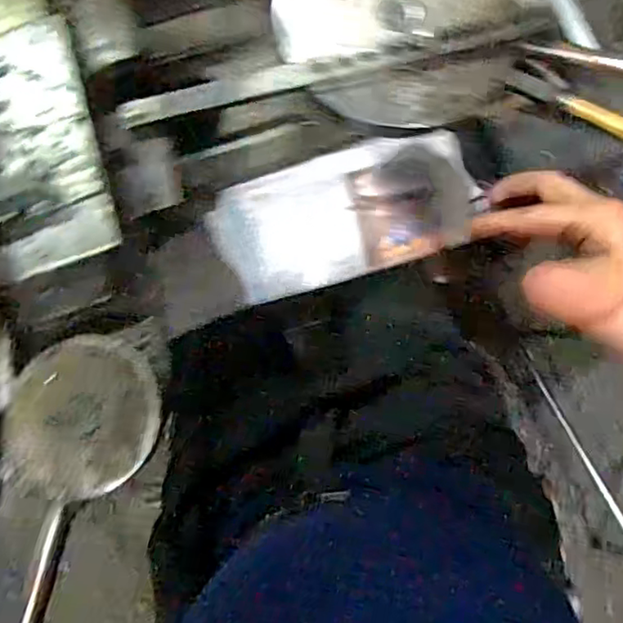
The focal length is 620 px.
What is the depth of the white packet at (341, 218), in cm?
59.4
